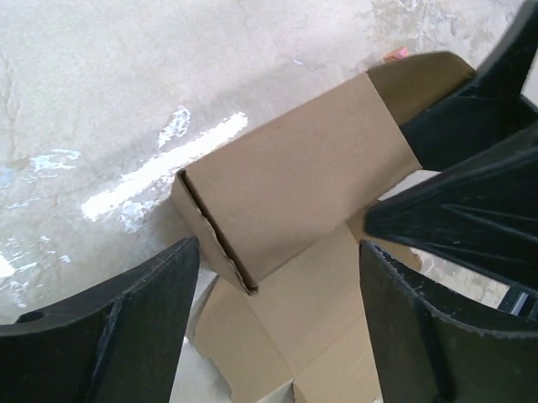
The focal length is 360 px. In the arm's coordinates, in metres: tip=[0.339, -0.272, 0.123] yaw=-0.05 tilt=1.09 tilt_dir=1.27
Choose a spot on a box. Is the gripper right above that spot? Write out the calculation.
Box: pixel (274, 203)
Spot straight below the gripper: (271, 246)
Gap right in the image ≈ 0.000 m
Gap up in the image ≈ 0.019 m
Image right, in the arm's axes = (cos(yaw), sin(yaw)) = (cos(-0.05), sin(-0.05)) = (0.999, -0.050)
Image up, in the arm's axes = (-sin(yaw), cos(yaw)) = (0.050, 0.999)
Move = gap right · image right + gap up · image up = 0.000 · (0.999, -0.050) + 0.019 · (0.050, 0.999) = (0.001, 0.019) m
New position = tip + move = (0.339, -0.272) + (0.001, 0.019) = (0.340, -0.253) m
Length of the move = √(0.001² + 0.019²) = 0.019 m
Lined up (within 0.02 m)? 0.019 < 0.02, so yes
